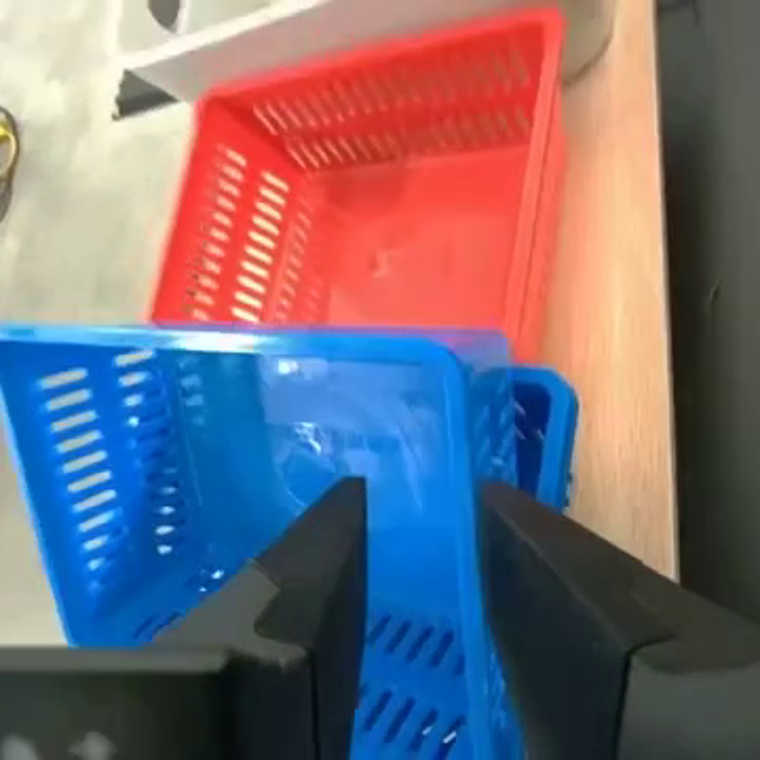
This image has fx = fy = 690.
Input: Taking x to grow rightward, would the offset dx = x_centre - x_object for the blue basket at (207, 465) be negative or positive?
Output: Positive
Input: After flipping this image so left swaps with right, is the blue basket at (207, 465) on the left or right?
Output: Right
